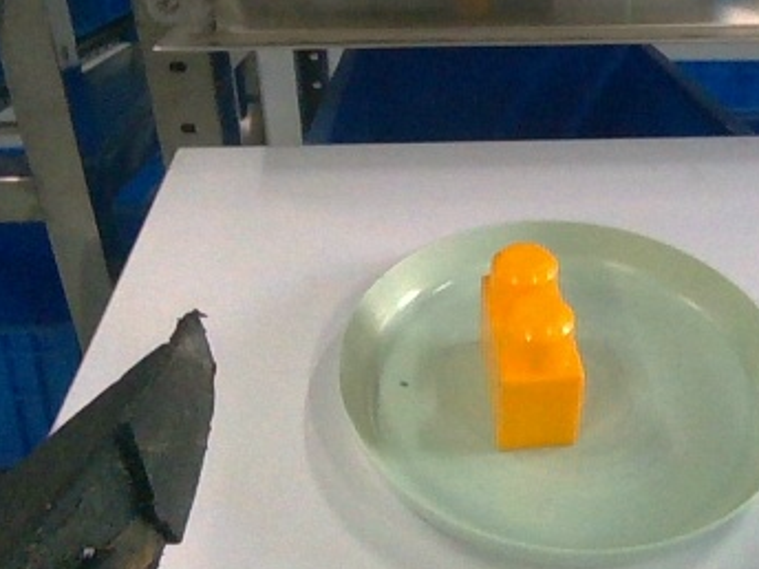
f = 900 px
the yellow block width - 0.04 meters.
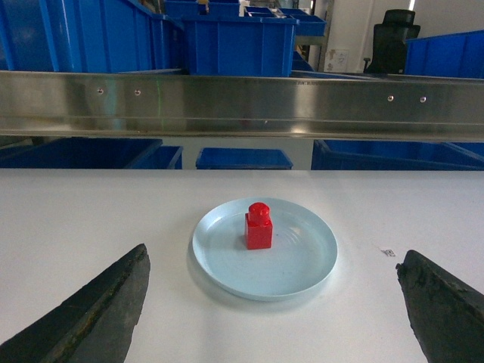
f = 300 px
the red block width - 0.03 meters.
